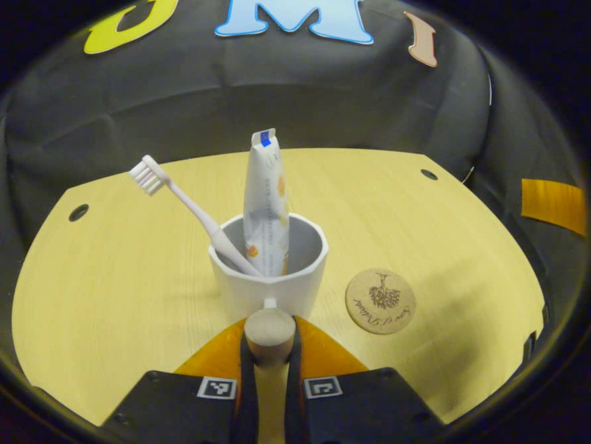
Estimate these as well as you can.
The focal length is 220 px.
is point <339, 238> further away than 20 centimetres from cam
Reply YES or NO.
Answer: YES
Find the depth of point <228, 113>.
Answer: approximately 46.3 centimetres
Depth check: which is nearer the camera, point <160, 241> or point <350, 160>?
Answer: point <160, 241>
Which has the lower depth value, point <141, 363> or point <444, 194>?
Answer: point <141, 363>
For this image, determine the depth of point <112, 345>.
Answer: approximately 14.1 centimetres
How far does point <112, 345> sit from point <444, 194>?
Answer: approximately 76.8 centimetres
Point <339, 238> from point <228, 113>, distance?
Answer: approximately 44.1 centimetres
